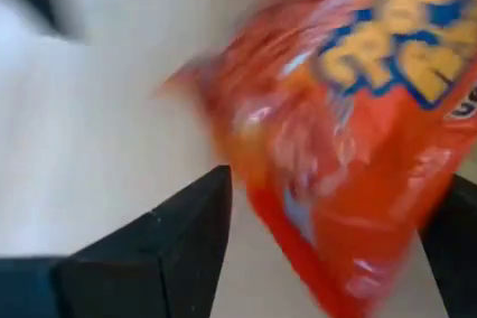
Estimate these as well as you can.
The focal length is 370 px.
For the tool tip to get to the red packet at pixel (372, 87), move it 1 cm right, 3 cm up and 1 cm back.
